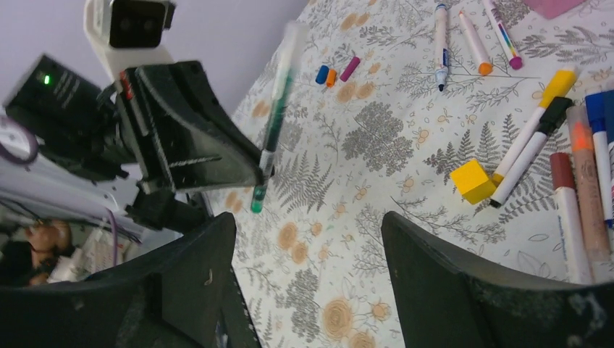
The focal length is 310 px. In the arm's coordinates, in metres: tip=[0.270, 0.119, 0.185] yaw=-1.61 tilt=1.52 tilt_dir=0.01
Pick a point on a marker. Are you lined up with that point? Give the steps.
Marker: at (553, 119)
Spot straight below the gripper: (462, 293)
Error right in the image ≈ 0.112 m
Error up in the image ≈ 0.113 m
Image right, in the arm's axes = (cos(yaw), sin(yaw)) = (cos(-1.61), sin(-1.61)) = (-0.039, -0.999)
Image up, in the arm's axes = (-sin(yaw), cos(yaw)) = (0.999, -0.039)
Move = error right × image right + error up × image up = 0.112 × (-0.039, -0.999) + 0.113 × (0.999, -0.039) = (0.109, -0.116) m
Target = tip + move = (0.270, 0.119) + (0.109, -0.116) = (0.379, 0.003) m
Distance to move = √(0.109² + (-0.116)²) = 0.159 m
Lined up (within 0.02 m)? 0.159 ≥ 0.02, so no
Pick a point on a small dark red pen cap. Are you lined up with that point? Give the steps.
Small dark red pen cap: at (559, 159)
Spot straight below the gripper: (462, 293)
Error right in the image ≈ 0.102 m
Error up in the image ≈ 0.079 m
Image right, in the arm's axes = (cos(yaw), sin(yaw)) = (cos(-1.61), sin(-1.61)) = (-0.039, -0.999)
Image up, in the arm's axes = (-sin(yaw), cos(yaw)) = (0.999, -0.039)
Move = error right × image right + error up × image up = 0.102 × (-0.039, -0.999) + 0.079 × (0.999, -0.039) = (0.075, -0.105) m
Target = tip + move = (0.270, 0.119) + (0.075, -0.105) = (0.345, 0.014) m
Distance to move = √(0.075² + (-0.105)²) = 0.129 m
Lined up (within 0.02 m)? 0.129 ≥ 0.02, so no
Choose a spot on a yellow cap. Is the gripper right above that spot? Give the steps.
Yellow cap: at (565, 76)
Spot straight below the gripper: (462, 293)
Error right in the image ≈ 0.134 m
Error up in the image ≈ 0.147 m
Image right, in the arm's axes = (cos(yaw), sin(yaw)) = (cos(-1.61), sin(-1.61)) = (-0.039, -0.999)
Image up, in the arm's axes = (-sin(yaw), cos(yaw)) = (0.999, -0.039)
Move = error right × image right + error up × image up = 0.134 × (-0.039, -0.999) + 0.147 × (0.999, -0.039) = (0.142, -0.140) m
Target = tip + move = (0.270, 0.119) + (0.142, -0.140) = (0.412, -0.021) m
Distance to move = √(0.142² + (-0.140)²) = 0.199 m
Lined up (within 0.02 m)? 0.199 ≥ 0.02, so no
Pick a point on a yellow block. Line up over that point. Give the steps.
Yellow block: at (476, 188)
Spot straight below the gripper: (462, 293)
Error right in the image ≈ 0.042 m
Error up in the image ≈ 0.074 m
Image right, in the arm's axes = (cos(yaw), sin(yaw)) = (cos(-1.61), sin(-1.61)) = (-0.039, -0.999)
Image up, in the arm's axes = (-sin(yaw), cos(yaw)) = (0.999, -0.039)
Move = error right × image right + error up × image up = 0.042 × (-0.039, -0.999) + 0.074 × (0.999, -0.039) = (0.072, -0.045) m
Target = tip + move = (0.270, 0.119) + (0.072, -0.045) = (0.342, 0.074) m
Distance to move = √(0.072² + (-0.045)²) = 0.085 m
Lined up before moving (within 0.02 m)? 0.085 ≥ 0.02, so no
